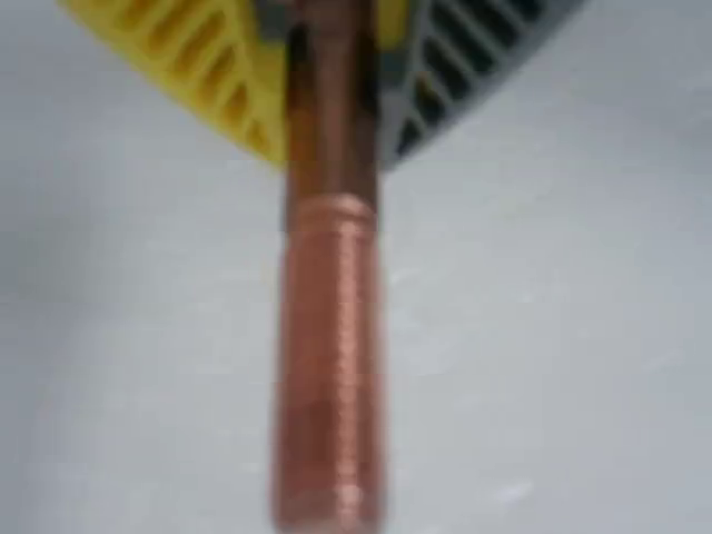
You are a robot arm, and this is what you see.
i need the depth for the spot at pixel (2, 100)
It's about 17.0 cm away.
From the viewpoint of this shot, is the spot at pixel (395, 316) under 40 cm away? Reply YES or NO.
YES
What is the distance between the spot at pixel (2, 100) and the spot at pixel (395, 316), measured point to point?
Around 16.0 cm, point to point.
